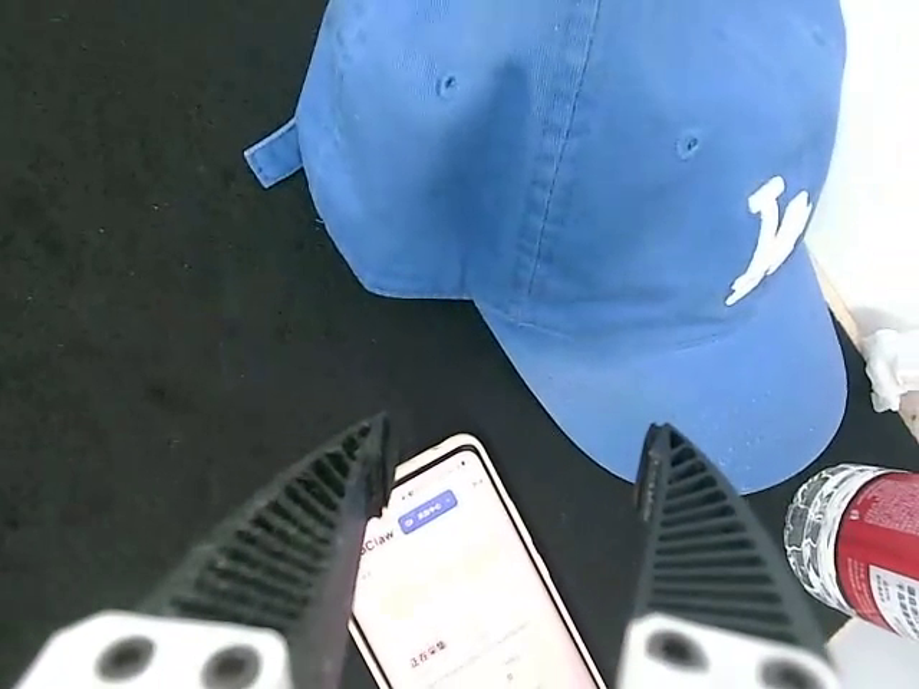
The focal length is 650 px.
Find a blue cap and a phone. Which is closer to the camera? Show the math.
Blue cap: pixel (575, 188), depth ≈ 17.6 cm
Phone: pixel (474, 589), depth ≈ 24.0 cm
Compare the depths: 17.6 < 24.0
Answer: blue cap
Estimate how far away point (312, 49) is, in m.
0.245
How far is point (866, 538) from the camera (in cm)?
23.5
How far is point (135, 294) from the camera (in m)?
0.232
